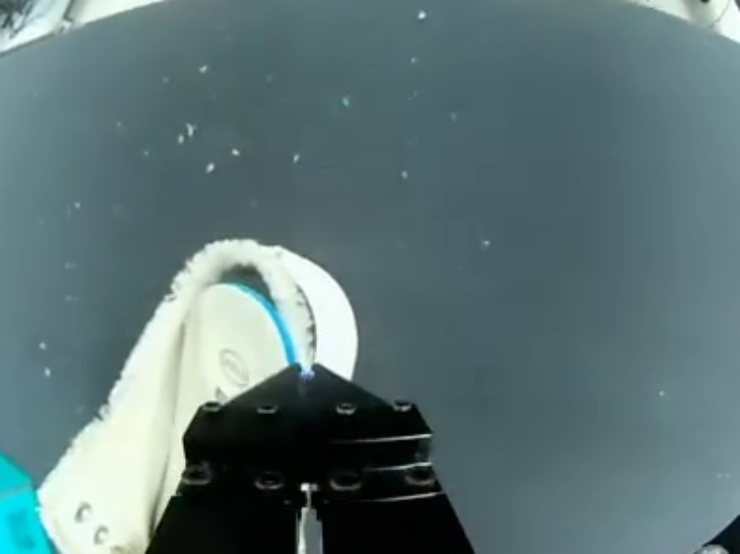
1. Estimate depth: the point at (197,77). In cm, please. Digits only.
18.6
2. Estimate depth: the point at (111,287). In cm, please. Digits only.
19.3
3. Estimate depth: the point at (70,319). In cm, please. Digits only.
19.8
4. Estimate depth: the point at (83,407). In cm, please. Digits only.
19.8
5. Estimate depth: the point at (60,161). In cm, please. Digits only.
20.0
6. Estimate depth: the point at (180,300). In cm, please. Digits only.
13.4
